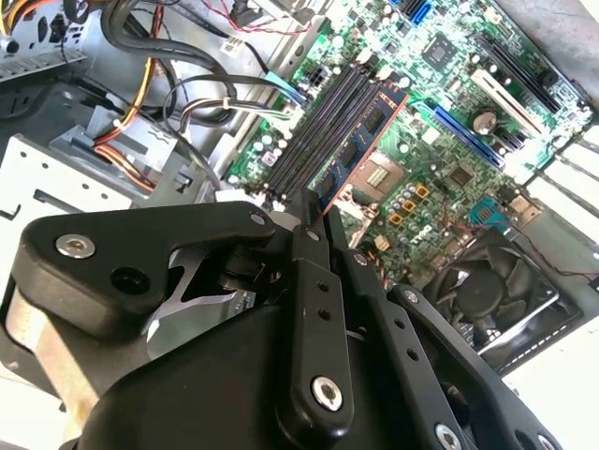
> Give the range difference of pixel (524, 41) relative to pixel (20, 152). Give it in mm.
116 mm
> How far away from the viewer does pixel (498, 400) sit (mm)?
83 mm
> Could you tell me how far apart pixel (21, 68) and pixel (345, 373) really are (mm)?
264 mm
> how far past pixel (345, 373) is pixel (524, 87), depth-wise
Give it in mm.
240 mm
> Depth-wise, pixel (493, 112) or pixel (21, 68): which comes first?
pixel (21, 68)
